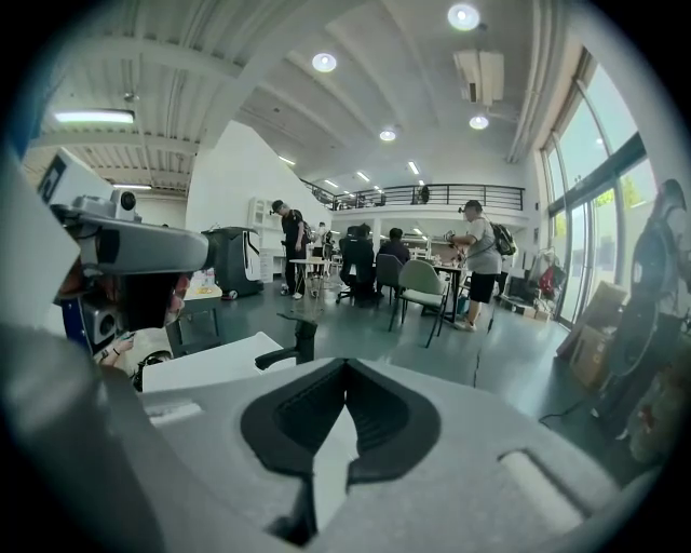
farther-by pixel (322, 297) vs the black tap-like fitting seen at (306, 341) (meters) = 2.39
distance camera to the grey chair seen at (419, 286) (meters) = 1.38
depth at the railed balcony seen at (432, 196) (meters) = 4.98
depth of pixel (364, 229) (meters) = 2.26
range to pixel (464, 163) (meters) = 4.08
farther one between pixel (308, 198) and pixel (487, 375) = pixel (308, 198)
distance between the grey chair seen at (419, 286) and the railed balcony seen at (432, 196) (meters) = 5.21
